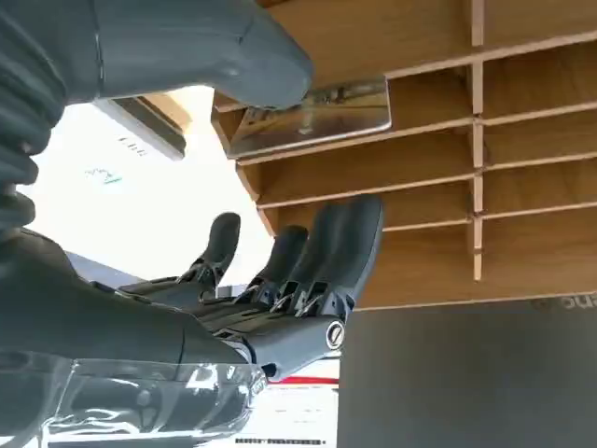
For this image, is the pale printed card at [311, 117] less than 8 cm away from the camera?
no
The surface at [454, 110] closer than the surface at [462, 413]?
yes
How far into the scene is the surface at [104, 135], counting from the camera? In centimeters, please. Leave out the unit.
27.7
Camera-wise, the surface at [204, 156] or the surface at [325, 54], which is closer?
surface at [325, 54]
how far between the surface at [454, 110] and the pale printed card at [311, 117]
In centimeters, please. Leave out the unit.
6.3
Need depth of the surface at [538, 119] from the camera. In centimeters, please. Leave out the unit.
17.6
